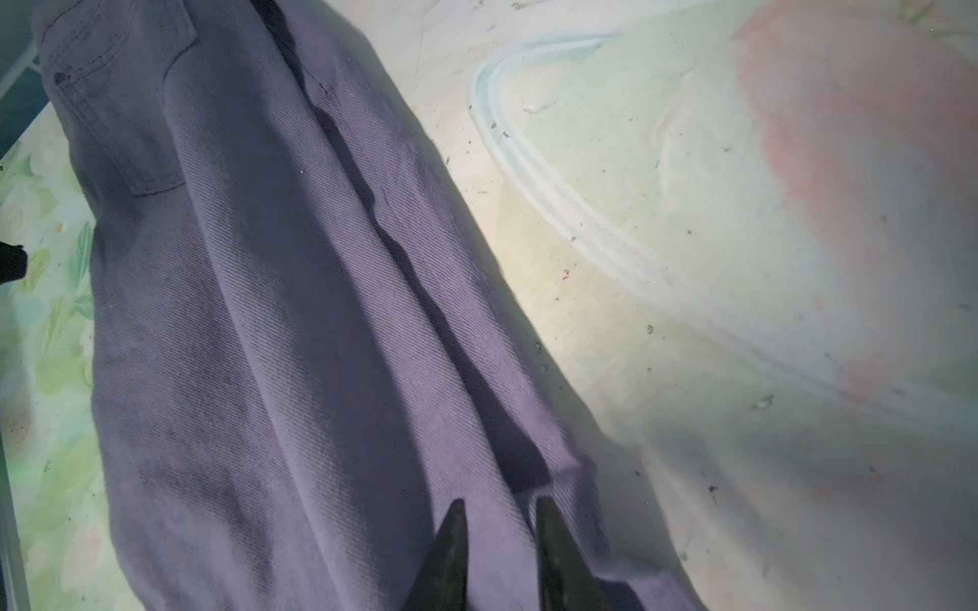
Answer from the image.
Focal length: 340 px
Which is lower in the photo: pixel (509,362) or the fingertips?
In the photo, the fingertips appear lower than pixel (509,362).

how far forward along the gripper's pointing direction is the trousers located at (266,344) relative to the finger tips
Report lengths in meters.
0.059 m from the fingertips.

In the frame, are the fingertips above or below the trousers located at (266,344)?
The fingertips appear below the trousers located at (266,344) in the frame.

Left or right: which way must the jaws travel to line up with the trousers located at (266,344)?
Should be left.

